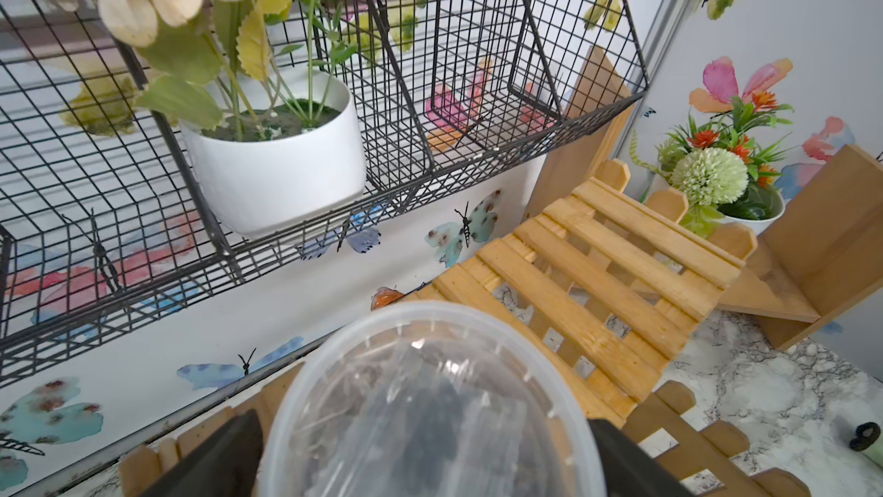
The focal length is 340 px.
What translation, sideways and vertical only, points the jaws at the white pot at 269,183? Left by 7.0 centimeters, up by 3.8 centimeters
In the approach direction, what's the distance between the fingertips and the white pot at 269,183? 9.3 centimeters
